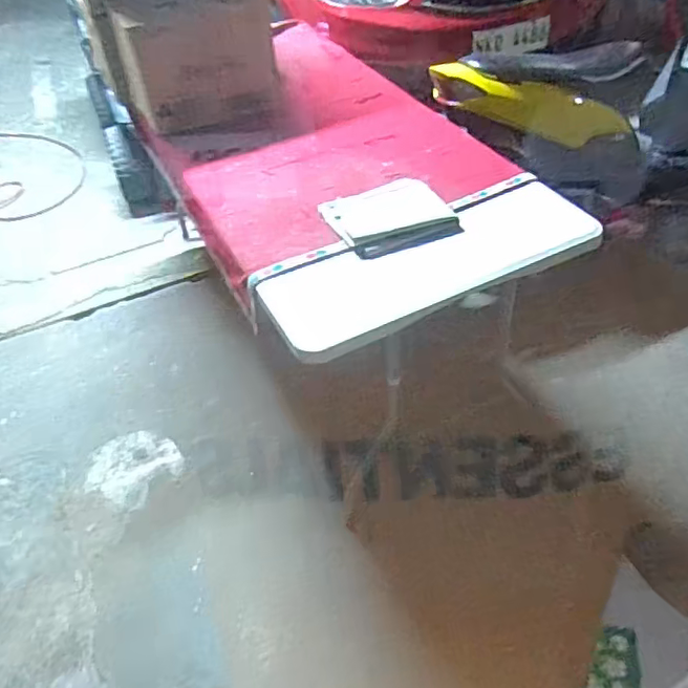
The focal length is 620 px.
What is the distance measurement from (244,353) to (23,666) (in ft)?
3.224

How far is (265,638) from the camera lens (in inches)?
56.59

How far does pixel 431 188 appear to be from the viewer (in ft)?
4.609

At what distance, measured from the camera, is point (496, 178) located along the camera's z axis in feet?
4.549

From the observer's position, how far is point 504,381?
1.642m

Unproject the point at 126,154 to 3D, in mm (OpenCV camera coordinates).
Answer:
(-887, -773, 2485)

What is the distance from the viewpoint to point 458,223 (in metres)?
1.277

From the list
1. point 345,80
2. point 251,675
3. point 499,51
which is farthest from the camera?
point 499,51

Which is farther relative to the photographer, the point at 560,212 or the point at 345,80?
the point at 345,80

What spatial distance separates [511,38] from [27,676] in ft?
8.833

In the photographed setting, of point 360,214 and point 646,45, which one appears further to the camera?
point 646,45

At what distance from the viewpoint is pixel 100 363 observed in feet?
6.827

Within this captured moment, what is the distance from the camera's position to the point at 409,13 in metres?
2.485

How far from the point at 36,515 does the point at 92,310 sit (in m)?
0.831

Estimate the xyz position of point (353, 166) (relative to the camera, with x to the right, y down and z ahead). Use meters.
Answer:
(0.024, -0.431, 1.474)

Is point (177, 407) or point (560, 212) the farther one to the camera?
point (177, 407)

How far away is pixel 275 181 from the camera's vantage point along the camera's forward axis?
4.798 ft

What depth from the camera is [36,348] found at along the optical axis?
7.002ft

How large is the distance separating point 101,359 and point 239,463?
2.380 feet

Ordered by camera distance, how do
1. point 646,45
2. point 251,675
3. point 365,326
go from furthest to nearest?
point 646,45 > point 251,675 > point 365,326

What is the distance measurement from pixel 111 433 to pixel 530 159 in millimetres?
1761

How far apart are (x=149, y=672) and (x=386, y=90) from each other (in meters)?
1.604

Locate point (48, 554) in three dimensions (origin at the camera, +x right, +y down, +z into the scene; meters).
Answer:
(-0.755, 0.536, 1.597)
